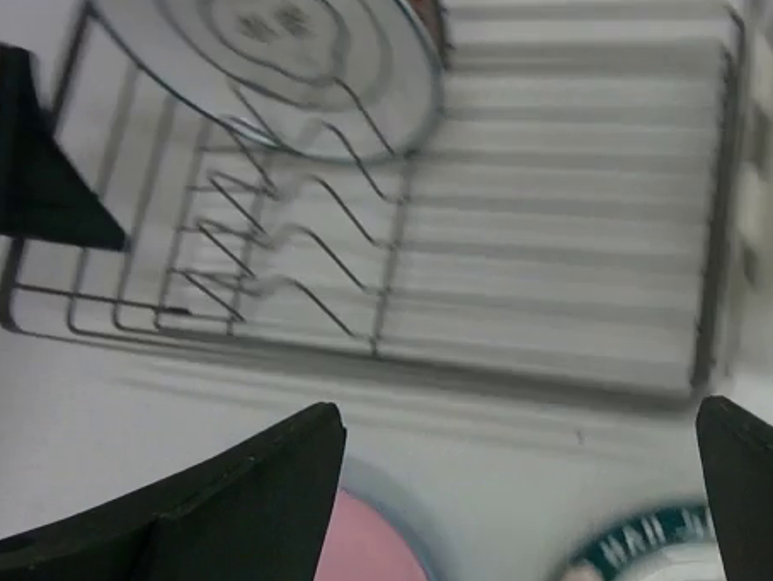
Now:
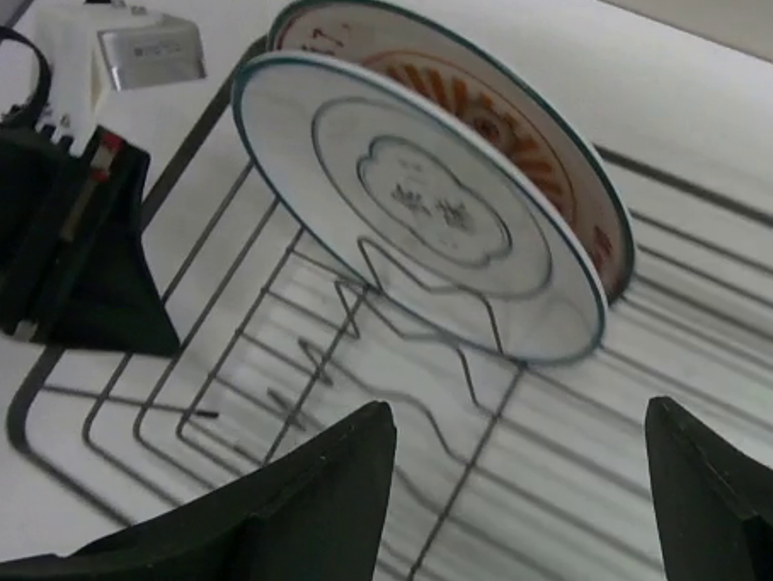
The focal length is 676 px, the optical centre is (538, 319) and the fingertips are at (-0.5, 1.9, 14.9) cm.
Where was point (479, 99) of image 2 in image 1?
out of view
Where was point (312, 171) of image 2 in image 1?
[175, 44]
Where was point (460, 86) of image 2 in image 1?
out of view
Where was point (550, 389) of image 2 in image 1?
[438, 161]
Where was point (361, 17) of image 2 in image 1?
out of view
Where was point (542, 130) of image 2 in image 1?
out of view
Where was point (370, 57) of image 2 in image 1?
out of view
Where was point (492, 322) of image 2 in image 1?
[373, 127]
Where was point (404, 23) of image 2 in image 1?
out of view
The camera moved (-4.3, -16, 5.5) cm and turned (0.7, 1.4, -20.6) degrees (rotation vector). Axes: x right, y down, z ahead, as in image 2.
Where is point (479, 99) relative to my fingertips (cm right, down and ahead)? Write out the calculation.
In image 1: out of view, so can't triangulate
Depth by eye ≈ 25.8 cm
Right of the camera = (x - centre x) × depth / focal length = (479 - 538) × 25.8 / 676 = -2.3 cm
Down from the camera = (y - centre y) × depth / focal length = (99 - 319) × 25.8 / 676 = -8.4 cm
Offset = (right, down, depth) - fingertips = (-2.3, -8.4, 25.8) - (-0.5, 1.9, 14.9) = (-1.8, -10.3, 10.9) cm
Would closing now pinch that exact spot? no
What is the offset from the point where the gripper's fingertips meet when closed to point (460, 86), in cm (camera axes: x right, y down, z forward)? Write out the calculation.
In image 1: out of view, so can't triangulate
Depth by eye ≈ 25.8 cm
Right of the camera = (x - centre x) × depth / focal length = (460 - 538) × 25.8 / 676 = -3.0 cm
Down from the camera = (y - centre y) × depth / focal length = (86 - 319) × 25.8 / 676 = -8.9 cm
Offset = (right, down, depth) - fingertips = (-3.0, -8.9, 25.8) - (-0.5, 1.9, 14.9) = (-2.5, -10.8, 10.9) cm
Would closing now pinch that exact spot? no
